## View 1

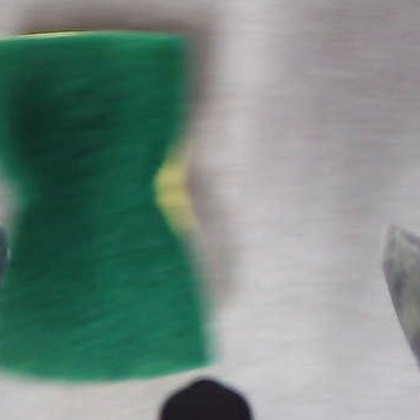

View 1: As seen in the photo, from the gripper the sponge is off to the left.
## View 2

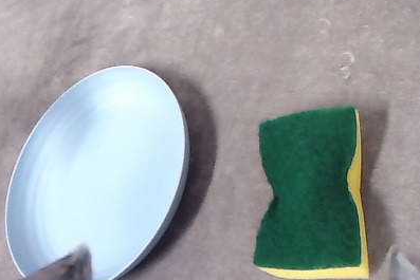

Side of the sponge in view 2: right.
